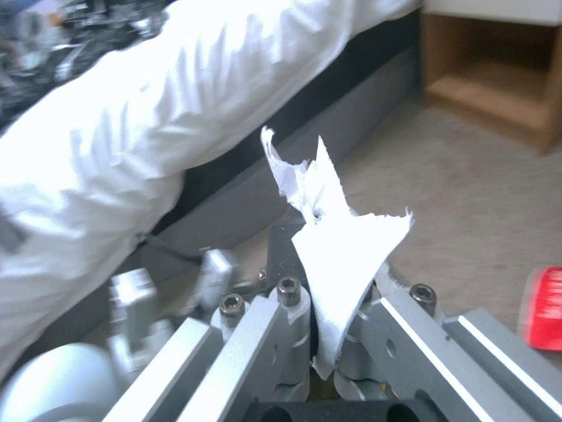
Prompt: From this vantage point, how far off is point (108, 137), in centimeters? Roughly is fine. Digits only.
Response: 66

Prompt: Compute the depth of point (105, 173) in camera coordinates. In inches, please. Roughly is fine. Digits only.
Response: 27

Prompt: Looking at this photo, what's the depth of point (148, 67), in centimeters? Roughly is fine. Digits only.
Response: 68

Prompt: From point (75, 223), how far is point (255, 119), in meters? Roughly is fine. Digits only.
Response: 0.48

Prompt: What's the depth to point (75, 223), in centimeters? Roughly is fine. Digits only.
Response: 69

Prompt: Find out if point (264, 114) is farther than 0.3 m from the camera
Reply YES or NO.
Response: YES

